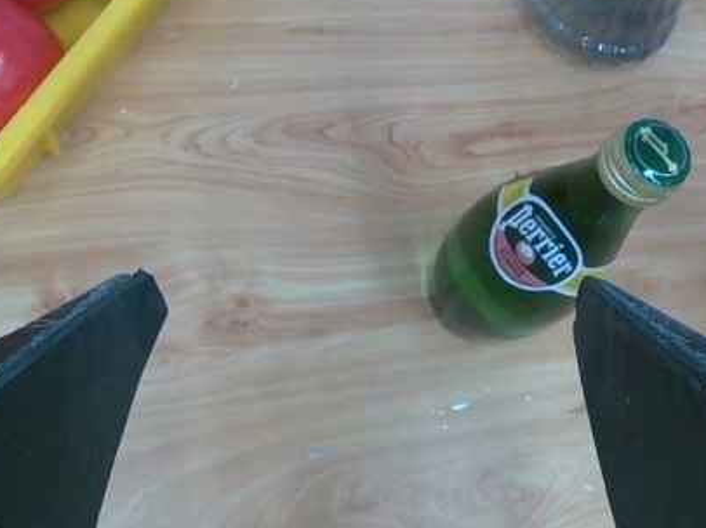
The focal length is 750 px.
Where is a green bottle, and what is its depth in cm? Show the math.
Location: (532, 240)
Edge pixels: (508, 183), (604, 266)
Apparent span = sqrt((604 - 508)^2 + (266 - 183)^2) = 127 px
Physical span ≈ 5.1 cm
Depth = focal length * physical span / apparent span = 750 * 5.1 / 127 = 30.1 cm
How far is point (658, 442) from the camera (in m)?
0.108
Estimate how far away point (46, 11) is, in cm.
39.9
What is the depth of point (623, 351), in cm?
12.2
